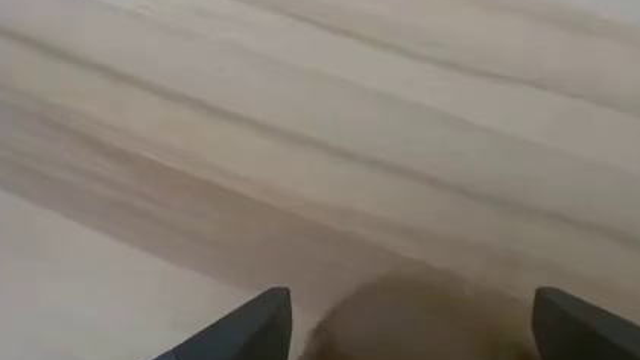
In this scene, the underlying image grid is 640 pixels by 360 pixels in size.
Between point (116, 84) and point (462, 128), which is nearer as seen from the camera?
point (462, 128)

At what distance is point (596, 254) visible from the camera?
134 mm

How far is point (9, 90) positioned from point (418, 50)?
14.3cm

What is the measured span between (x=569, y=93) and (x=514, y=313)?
7.0 centimetres

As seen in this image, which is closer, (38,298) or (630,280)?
(630,280)

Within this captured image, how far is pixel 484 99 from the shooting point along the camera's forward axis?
153mm

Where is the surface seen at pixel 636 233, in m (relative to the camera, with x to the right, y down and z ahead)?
(0.092, 0.015, 0.134)

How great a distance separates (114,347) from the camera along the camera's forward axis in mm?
155

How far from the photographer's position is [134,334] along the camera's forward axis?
0.509 feet

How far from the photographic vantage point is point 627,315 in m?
0.128

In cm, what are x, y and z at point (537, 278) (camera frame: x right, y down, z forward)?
(6.3, 2.9, 13.6)

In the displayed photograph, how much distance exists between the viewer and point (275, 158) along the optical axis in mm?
161

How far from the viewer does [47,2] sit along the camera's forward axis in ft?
0.636

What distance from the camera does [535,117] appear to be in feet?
0.486

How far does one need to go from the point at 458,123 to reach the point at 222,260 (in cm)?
8.5

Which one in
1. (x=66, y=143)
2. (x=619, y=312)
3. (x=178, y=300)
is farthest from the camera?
(x=66, y=143)

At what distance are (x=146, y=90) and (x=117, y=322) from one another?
77 millimetres

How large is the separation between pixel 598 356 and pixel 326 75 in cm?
11.7

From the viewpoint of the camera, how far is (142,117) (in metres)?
0.174

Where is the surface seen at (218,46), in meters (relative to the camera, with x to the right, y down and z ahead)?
(-0.034, -0.045, 0.175)

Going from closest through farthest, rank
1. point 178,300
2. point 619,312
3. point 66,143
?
point 619,312
point 178,300
point 66,143

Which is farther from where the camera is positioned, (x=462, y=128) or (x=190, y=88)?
(x=190, y=88)

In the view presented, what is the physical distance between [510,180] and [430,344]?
2.14 inches
